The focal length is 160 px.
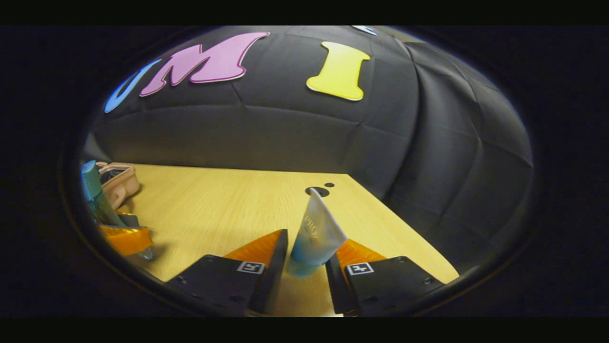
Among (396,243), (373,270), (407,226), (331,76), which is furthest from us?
(331,76)

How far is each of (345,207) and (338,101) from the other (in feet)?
0.99

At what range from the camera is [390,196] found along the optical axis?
1.811 feet

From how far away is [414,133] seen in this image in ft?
1.50

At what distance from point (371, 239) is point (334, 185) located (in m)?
0.20

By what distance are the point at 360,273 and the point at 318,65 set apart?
17.45 inches

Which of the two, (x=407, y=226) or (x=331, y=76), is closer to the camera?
(x=407, y=226)

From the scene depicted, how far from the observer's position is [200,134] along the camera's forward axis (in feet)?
1.02

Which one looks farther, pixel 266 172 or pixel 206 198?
pixel 266 172

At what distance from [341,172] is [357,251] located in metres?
0.39

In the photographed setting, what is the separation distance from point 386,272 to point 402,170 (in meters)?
0.57

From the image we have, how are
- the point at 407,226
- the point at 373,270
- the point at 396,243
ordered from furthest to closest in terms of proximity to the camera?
the point at 407,226, the point at 396,243, the point at 373,270

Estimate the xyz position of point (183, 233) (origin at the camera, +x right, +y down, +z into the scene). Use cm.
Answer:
(-17.4, 9.4, 14.9)

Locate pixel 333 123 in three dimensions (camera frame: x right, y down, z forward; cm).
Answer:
(7.6, -15.8, 38.0)

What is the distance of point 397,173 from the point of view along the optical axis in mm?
538

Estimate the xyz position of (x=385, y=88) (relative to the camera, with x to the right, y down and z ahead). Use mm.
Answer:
(259, -318, 357)

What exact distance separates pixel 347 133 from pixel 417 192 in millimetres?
371

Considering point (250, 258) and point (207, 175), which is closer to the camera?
point (250, 258)

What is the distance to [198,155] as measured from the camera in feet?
1.13

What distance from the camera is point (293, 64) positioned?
27.4 centimetres

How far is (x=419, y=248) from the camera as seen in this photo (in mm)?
166

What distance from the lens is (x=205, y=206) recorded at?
221mm

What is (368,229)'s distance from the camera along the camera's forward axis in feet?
0.72
